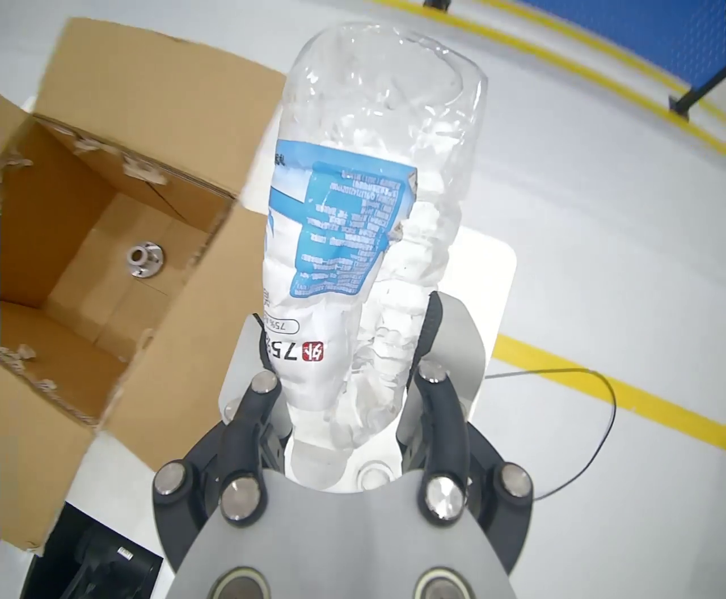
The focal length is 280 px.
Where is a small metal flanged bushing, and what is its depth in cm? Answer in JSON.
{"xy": [144, 258], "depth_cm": 39.4}
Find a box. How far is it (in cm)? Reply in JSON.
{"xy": [144, 130], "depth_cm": 25.9}
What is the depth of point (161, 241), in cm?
40.8
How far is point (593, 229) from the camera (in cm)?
112.9
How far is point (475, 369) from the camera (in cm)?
8.7
